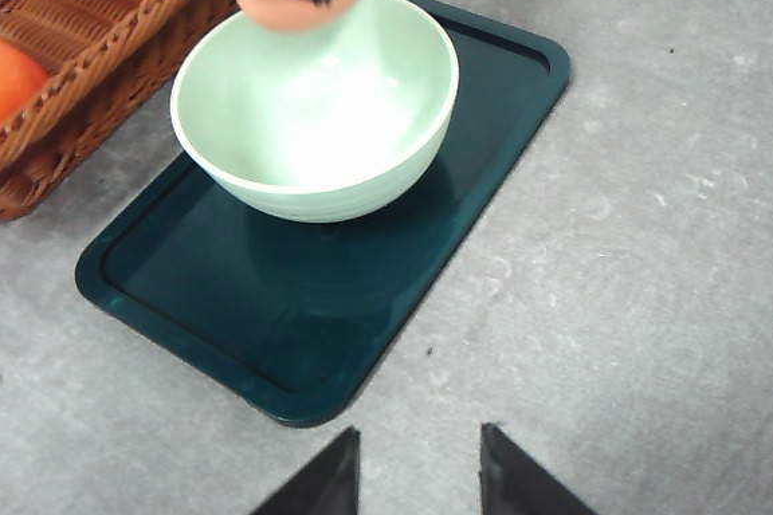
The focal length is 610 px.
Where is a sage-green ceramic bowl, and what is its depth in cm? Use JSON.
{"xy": [318, 124], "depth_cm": 33.5}
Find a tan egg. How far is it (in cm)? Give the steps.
Position in the image: (279, 10)
Endpoints: (239, 5), (352, 5)
Size in pixels = 352 - 239 = 113 px
True size ~ 4.5 cm
Distance = focal length * true size / size in pixels = 610 * 4.5 / 113 = 24.3 cm
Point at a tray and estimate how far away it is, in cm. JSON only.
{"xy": [286, 309], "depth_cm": 29.2}
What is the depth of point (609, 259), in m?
0.298
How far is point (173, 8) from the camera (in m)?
0.320
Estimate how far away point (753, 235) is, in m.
0.300
